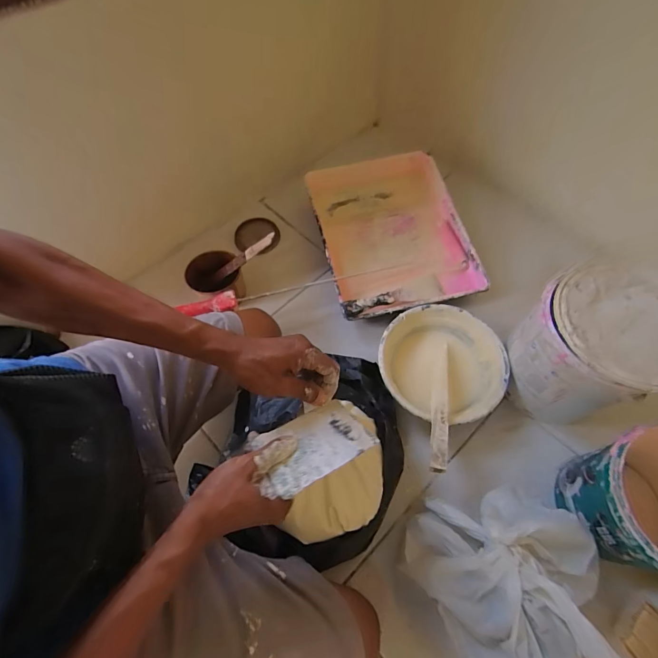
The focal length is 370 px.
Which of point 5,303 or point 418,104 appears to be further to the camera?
point 418,104

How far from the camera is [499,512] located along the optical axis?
1.576ft

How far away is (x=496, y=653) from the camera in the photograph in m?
0.391

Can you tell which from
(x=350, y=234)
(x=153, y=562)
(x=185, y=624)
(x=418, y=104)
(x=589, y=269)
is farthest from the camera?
(x=418, y=104)

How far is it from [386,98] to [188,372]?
81.2cm

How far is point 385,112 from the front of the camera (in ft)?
3.066

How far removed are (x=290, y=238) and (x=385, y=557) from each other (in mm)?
616

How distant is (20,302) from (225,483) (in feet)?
0.742

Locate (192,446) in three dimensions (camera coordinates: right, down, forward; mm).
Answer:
(-224, 193, 610)

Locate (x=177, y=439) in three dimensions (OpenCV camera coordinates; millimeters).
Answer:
(-194, 141, 474)

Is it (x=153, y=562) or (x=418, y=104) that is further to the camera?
(x=418, y=104)

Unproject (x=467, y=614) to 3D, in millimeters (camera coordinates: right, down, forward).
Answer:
(153, 315, 409)

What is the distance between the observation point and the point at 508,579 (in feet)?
1.321

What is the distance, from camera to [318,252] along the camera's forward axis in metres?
0.781

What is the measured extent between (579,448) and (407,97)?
32.69 inches

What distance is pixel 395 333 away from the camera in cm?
63.4

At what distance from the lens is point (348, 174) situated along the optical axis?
82.3 cm

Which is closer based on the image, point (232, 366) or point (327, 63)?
point (232, 366)

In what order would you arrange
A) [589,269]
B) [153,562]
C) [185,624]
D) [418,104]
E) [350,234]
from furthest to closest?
[418,104]
[350,234]
[589,269]
[185,624]
[153,562]

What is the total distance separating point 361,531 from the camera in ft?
1.541

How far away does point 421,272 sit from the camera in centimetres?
73.0

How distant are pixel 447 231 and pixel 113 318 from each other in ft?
2.115

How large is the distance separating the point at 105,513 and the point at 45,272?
0.198m
